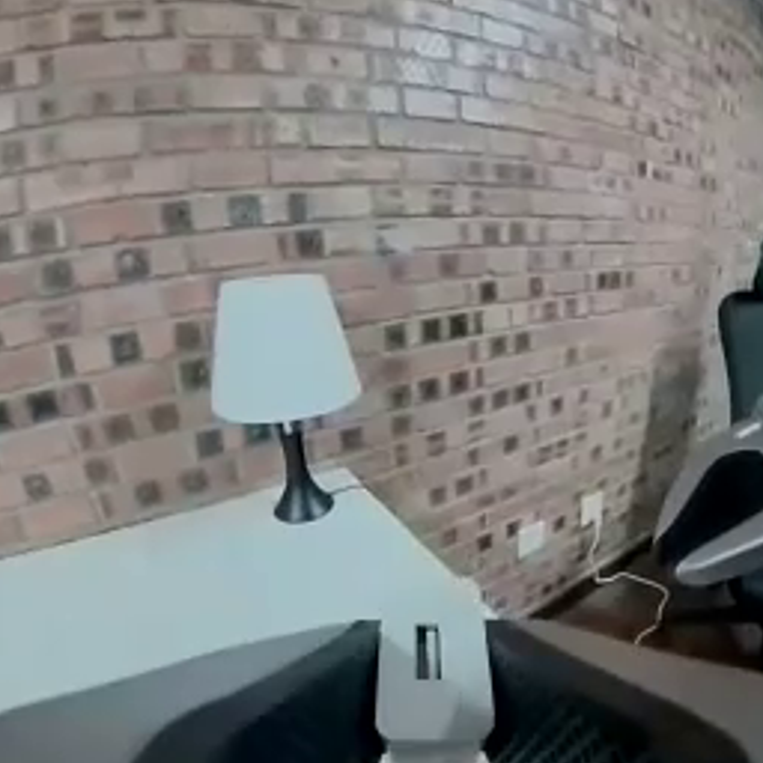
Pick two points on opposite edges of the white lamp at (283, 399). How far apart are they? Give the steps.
True size ≈ 17.9 cm
Endpoints: (213, 399), (353, 399)
Size in pixels = 353 − 213 = 140 px
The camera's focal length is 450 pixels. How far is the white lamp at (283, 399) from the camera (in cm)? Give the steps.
Distance from the camera = focal length × true size / size in pixels = 450 × 17.9 / 140 = 57.5 cm
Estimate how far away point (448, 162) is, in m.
0.754
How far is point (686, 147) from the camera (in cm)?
111.4
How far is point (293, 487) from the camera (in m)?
0.656
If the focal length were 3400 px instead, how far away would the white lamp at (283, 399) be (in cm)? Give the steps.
Distance from the camera = focal length × true size / size in pixels = 3400 × 17.9 / 140 = 434.7 cm
